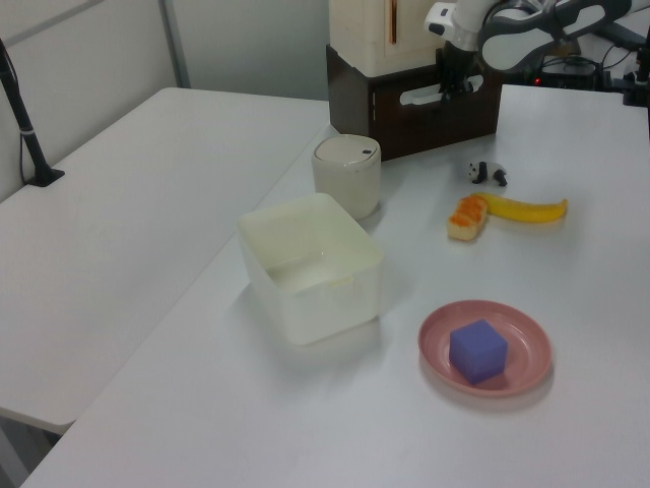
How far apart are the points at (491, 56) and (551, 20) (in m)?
0.117
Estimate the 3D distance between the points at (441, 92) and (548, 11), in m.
0.400
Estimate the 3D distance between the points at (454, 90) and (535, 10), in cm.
27.7
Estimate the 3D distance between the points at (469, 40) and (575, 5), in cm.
25.1
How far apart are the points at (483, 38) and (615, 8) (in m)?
0.214
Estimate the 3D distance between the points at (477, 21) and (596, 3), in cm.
24.7
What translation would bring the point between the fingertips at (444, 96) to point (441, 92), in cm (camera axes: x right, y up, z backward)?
-0.9, 0.7, 1.0
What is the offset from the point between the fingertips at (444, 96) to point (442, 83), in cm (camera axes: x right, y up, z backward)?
-1.0, 1.9, 3.1
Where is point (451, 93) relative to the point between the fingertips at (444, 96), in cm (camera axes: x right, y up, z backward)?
0.4, -0.8, 6.1
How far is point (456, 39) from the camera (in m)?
1.196
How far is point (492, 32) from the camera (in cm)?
105.5
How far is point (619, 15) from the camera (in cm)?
94.5
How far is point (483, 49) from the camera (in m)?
1.078
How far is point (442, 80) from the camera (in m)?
1.351
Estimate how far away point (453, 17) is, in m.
1.178
